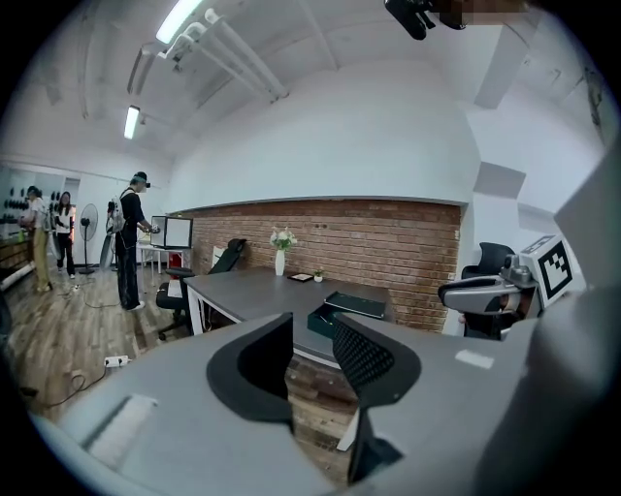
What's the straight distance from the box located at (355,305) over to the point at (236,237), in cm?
approx 158.8 centimetres

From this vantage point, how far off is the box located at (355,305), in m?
0.564 metres or so.

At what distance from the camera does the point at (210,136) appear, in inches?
Depth: 72.7 inches.

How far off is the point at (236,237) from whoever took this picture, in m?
Looks like 1.658 metres.

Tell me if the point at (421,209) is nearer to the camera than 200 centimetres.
Yep

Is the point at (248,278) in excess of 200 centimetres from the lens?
Nope

